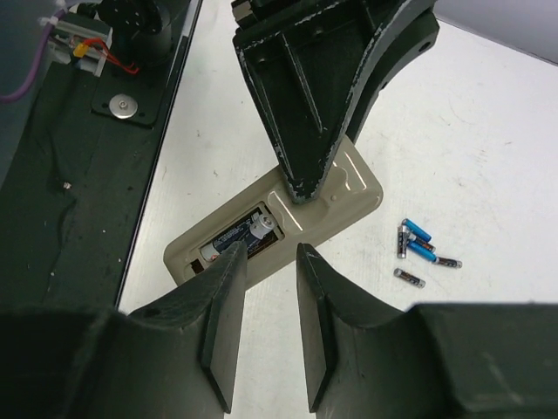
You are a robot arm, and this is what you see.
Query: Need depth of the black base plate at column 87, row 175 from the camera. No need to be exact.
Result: It's roughly 37 cm from the lens.
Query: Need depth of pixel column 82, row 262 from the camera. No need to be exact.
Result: It's roughly 35 cm from the lens.
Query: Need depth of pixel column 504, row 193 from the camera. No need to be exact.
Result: It's roughly 52 cm from the lens.
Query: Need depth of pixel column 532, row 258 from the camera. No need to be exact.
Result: It's roughly 51 cm from the lens.
